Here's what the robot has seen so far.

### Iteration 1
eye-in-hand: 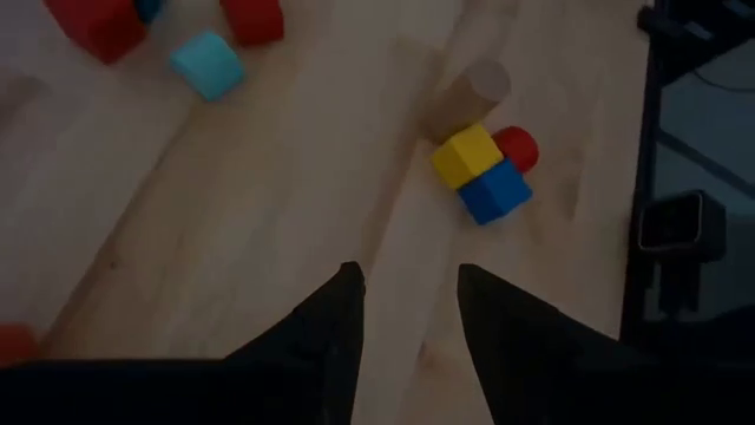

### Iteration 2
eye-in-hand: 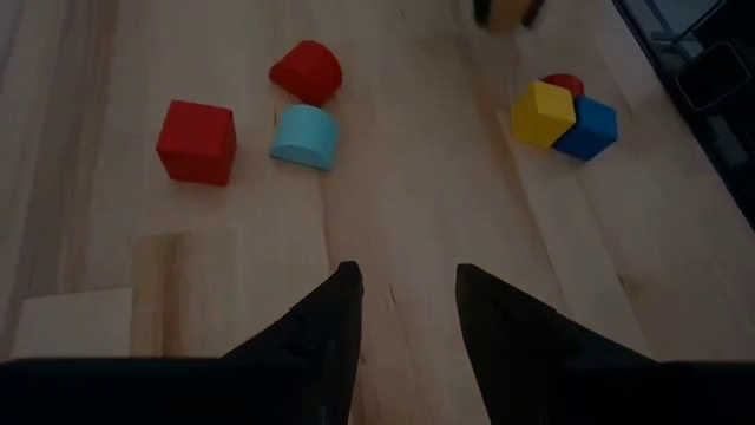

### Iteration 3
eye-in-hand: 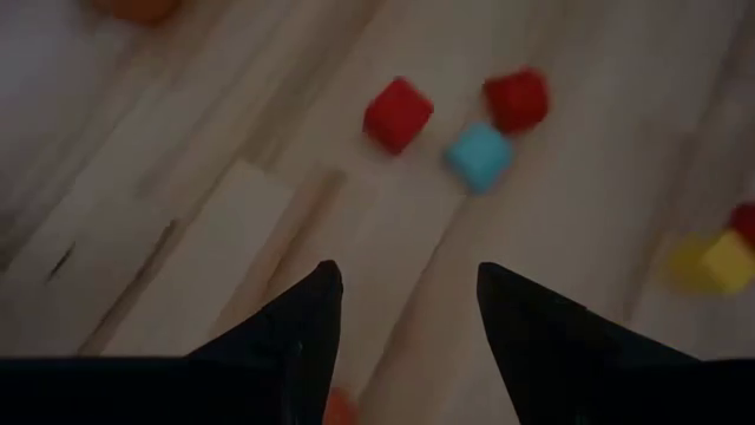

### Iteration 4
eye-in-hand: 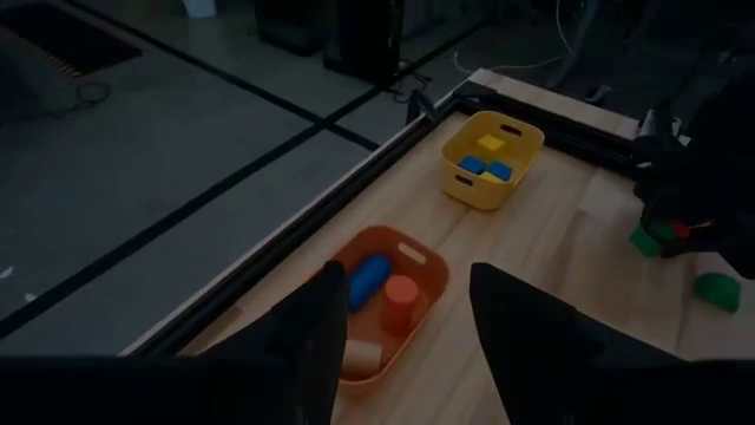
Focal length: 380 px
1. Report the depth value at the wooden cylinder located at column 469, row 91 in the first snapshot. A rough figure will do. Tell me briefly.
The depth is 9 inches.
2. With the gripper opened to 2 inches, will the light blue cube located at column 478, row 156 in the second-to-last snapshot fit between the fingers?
Yes.
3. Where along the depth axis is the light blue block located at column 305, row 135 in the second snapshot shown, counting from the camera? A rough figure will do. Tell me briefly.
Looks like 8 inches.
